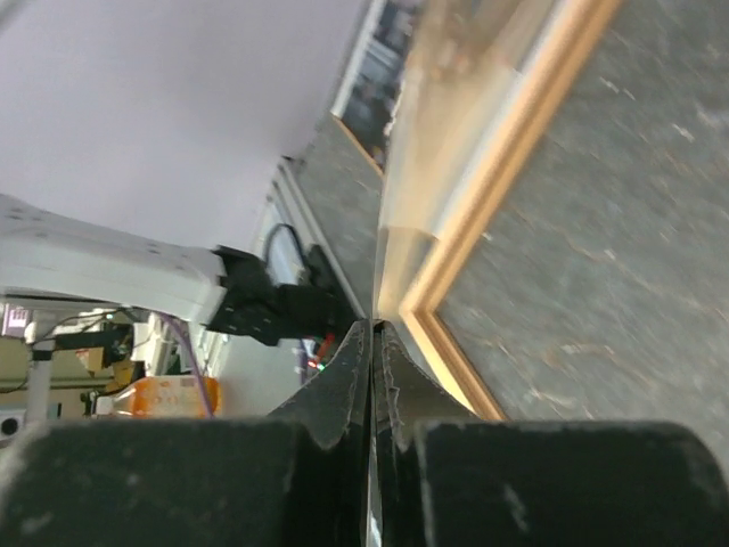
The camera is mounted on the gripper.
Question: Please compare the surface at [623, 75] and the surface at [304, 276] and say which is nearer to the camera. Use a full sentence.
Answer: Weighing the surface at [623, 75] against the surface at [304, 276] for camera distance, the nearer is the surface at [623, 75].

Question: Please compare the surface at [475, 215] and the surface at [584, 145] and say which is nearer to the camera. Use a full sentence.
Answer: Weighing the surface at [475, 215] against the surface at [584, 145] for camera distance, the nearer is the surface at [584, 145].

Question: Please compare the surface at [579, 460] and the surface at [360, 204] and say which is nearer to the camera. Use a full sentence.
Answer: Weighing the surface at [579, 460] against the surface at [360, 204] for camera distance, the nearer is the surface at [579, 460].

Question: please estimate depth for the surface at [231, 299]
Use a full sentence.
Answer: From the viewpoint of this photo, the surface at [231, 299] is 48.2 centimetres away.

